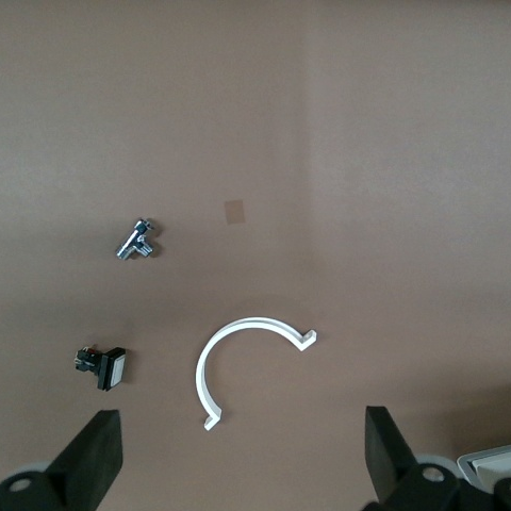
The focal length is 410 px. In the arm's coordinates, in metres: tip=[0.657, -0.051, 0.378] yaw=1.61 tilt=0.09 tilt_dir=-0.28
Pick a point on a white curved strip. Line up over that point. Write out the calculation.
White curved strip: at (302, 341)
Going straight down, the gripper lands at: (271, 257)
Error right in the picture: about 0.039 m
Error up in the picture: about -0.111 m
Picture right, in the arm's axes = (cos(yaw), sin(yaw)) = (cos(1.61), sin(1.61)) = (-0.039, 0.999)
Picture up, in the arm's axes = (-sin(yaw), cos(yaw)) = (-0.999, -0.039)
Move = error right * picture right + error up * picture up = 0.039 * (-0.039, 0.999) + (-0.111) * (-0.999, -0.039) = (0.109, 0.043) m
Goal = tip + move = (0.657, -0.051) + (0.109, 0.043) = (0.766, -0.008) m
Length of the move = sqrt(0.109^2 + 0.043^2) = 0.117 m
Lined up to begin with (within 0.02 m)? 0.117 >= 0.02, so no
